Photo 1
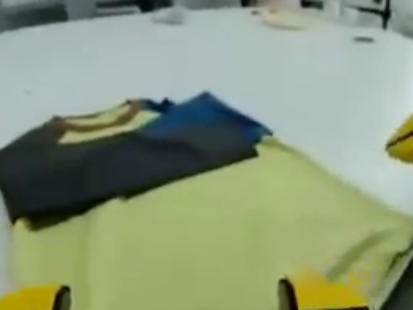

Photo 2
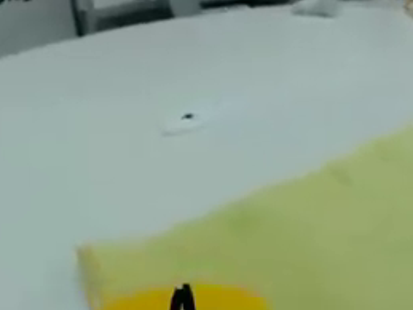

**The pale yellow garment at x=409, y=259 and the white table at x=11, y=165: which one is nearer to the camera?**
pale yellow garment

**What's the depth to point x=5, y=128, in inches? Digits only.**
13.2

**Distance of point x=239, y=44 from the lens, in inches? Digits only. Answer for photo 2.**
22.7

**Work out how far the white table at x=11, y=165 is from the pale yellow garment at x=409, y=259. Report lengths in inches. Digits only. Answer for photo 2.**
12.3

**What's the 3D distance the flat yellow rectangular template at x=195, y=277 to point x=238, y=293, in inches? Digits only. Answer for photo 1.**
1.5

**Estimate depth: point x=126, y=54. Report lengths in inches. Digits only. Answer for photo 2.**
22.0

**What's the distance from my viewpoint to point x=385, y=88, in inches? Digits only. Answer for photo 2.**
14.7

